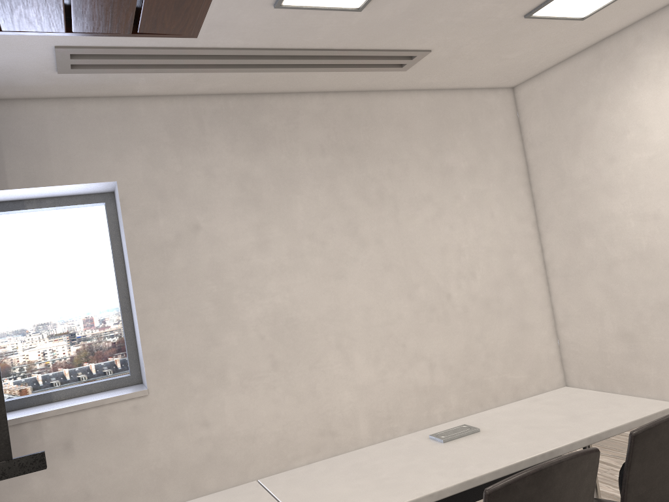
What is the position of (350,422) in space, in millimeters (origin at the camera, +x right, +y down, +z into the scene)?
(122, 1311, 4434)

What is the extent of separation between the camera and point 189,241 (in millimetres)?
4097

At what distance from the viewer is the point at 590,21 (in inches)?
159

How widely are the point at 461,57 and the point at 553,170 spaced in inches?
56.3

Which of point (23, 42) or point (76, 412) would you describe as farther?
point (76, 412)

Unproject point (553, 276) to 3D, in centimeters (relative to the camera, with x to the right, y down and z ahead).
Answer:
(199, 23, 527)

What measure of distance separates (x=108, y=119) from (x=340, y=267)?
1.98 metres

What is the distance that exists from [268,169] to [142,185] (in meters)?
0.92

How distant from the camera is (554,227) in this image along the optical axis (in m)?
5.17

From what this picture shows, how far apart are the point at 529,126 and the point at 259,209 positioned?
8.73ft

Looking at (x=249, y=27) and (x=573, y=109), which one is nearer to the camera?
(x=249, y=27)

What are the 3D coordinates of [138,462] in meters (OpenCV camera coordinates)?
(-1.29, 1.39, 3.82)

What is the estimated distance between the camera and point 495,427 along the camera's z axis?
2270mm

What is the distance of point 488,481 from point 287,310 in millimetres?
2656

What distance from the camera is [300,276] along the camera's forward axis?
4.39 m

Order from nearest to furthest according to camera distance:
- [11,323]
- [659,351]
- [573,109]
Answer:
[11,323] → [659,351] → [573,109]

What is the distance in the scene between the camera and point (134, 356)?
422 cm

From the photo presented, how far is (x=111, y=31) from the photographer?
2.08 m

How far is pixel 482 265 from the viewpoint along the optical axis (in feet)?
16.6

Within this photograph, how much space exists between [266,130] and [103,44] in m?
1.45

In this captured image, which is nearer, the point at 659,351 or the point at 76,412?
the point at 76,412

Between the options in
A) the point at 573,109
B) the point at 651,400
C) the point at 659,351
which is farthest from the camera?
the point at 573,109

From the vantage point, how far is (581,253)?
494cm
